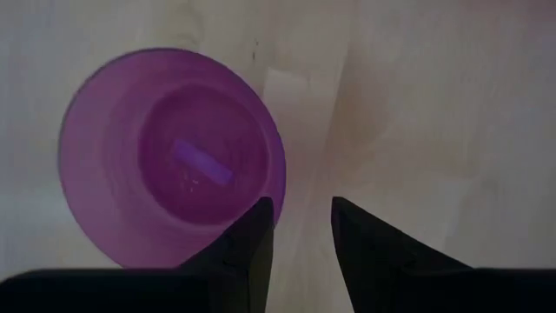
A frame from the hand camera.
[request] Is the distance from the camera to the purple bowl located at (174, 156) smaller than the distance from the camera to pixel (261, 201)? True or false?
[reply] False
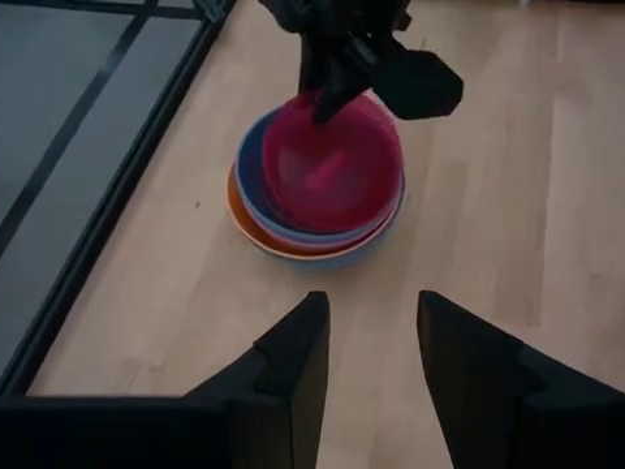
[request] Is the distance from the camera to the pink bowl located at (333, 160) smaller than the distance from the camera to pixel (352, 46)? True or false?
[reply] False
